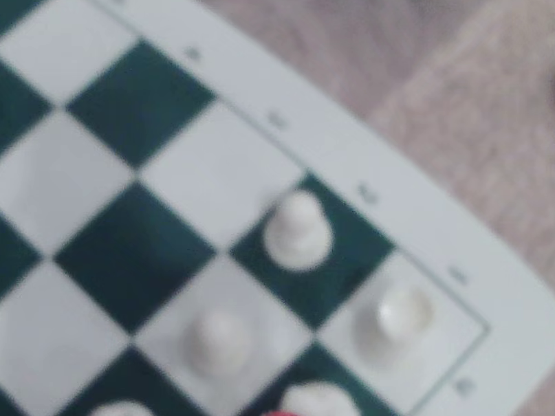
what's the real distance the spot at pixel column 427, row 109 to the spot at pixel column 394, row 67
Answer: 0.018 meters
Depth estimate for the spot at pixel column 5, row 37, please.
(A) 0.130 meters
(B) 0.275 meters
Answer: (B)
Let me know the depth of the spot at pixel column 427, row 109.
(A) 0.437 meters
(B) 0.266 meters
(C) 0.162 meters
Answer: (B)
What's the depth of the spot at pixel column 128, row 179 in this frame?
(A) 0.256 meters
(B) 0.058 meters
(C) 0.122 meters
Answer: (A)
